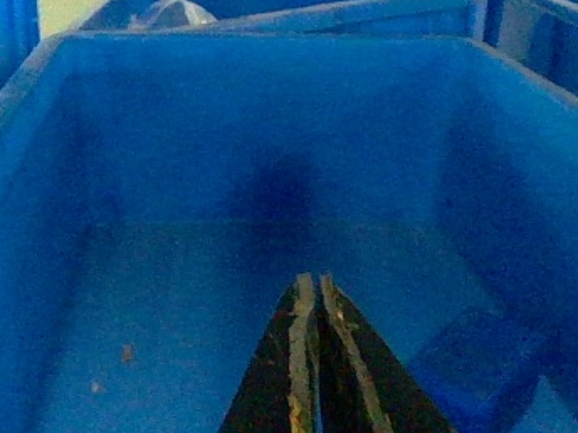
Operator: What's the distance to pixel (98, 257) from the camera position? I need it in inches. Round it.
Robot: 20 inches
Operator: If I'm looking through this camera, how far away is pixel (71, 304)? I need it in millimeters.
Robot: 461 millimeters
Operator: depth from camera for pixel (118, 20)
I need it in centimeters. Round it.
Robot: 75 centimeters
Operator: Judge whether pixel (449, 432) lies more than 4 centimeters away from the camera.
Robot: yep
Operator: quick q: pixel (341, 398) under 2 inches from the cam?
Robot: nope
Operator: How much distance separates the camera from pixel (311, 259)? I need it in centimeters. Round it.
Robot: 52 centimeters
